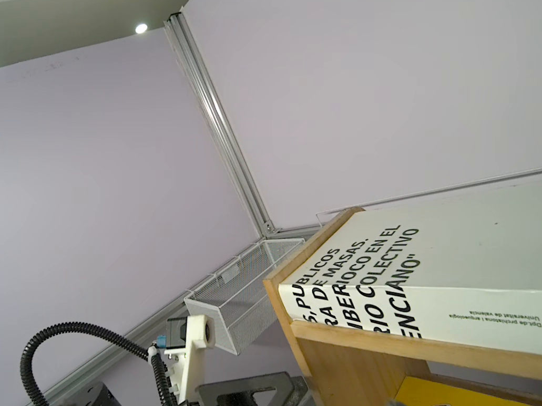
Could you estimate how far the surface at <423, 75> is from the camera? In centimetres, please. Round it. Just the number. 56
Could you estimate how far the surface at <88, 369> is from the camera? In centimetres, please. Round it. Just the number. 61
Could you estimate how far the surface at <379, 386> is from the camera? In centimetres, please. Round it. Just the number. 45
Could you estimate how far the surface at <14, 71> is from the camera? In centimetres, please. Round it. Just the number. 63
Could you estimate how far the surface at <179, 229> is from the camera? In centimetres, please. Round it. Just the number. 81
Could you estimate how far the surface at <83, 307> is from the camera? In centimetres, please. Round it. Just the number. 65
